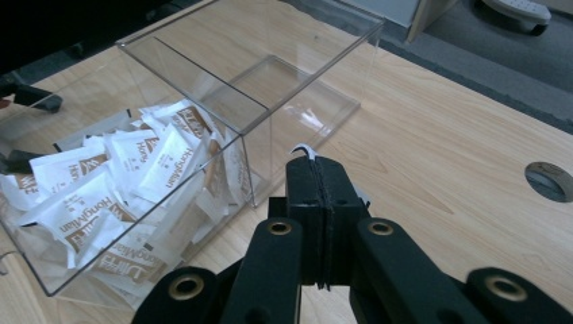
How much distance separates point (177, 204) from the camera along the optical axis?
0.20 m

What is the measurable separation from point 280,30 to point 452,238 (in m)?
0.30

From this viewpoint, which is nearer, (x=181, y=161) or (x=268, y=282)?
(x=268, y=282)

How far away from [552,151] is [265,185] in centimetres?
31.7

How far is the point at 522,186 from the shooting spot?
0.30 metres

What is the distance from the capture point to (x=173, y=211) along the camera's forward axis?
20.4cm

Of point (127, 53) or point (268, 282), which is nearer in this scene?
point (268, 282)

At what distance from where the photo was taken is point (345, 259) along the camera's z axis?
8.0cm

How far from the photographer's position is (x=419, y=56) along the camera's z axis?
1366mm

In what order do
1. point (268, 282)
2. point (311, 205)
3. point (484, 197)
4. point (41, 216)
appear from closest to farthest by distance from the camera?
point (268, 282) → point (311, 205) → point (41, 216) → point (484, 197)

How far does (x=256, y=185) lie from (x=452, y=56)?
4.765 ft

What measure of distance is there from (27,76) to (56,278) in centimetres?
151.7

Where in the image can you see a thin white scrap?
(304, 147)

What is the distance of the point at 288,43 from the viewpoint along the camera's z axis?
381 millimetres

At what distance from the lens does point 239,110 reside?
217 millimetres

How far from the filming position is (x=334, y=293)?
239mm

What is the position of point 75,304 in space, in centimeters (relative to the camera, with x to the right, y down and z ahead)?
(-16.9, 11.5, 23.4)

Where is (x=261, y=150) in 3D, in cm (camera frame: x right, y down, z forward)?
(-1.9, -0.9, 23.0)
